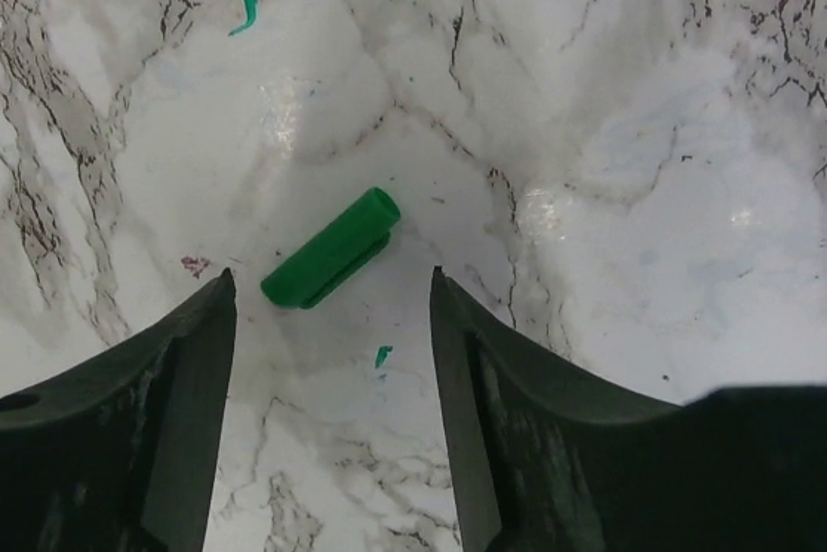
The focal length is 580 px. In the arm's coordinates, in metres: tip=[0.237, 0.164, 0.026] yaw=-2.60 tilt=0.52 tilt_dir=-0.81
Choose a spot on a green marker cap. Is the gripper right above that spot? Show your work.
Green marker cap: at (331, 247)
Spot straight below the gripper: (339, 271)
Gap right in the image ≈ -0.001 m
Gap up in the image ≈ 0.008 m
Image right, in the arm's axes = (cos(yaw), sin(yaw)) = (cos(-2.60), sin(-2.60)) = (-0.857, -0.516)
Image up, in the arm's axes = (-sin(yaw), cos(yaw)) = (0.516, -0.857)
Move = gap right × image right + gap up × image up = -0.001 × (-0.857, -0.516) + 0.008 × (0.516, -0.857) = (0.005, -0.006) m
Target = tip + move = (0.237, 0.164) + (0.005, -0.006) = (0.242, 0.158) m
Distance to move = √(0.005² + (-0.006)²) = 0.008 m
Lined up (within 0.02 m)? 0.008 < 0.02, so yes
